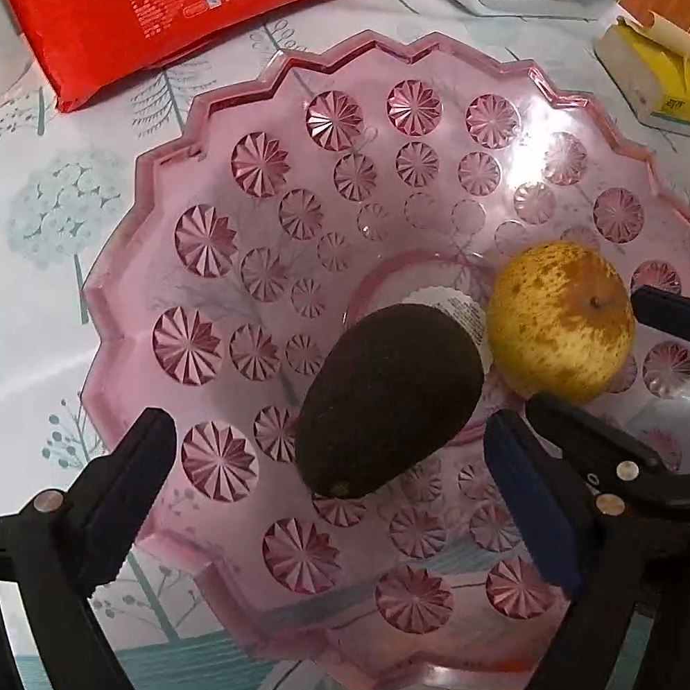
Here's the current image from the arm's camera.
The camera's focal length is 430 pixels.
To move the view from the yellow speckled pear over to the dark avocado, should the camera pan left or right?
left
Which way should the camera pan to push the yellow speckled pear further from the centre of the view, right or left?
left
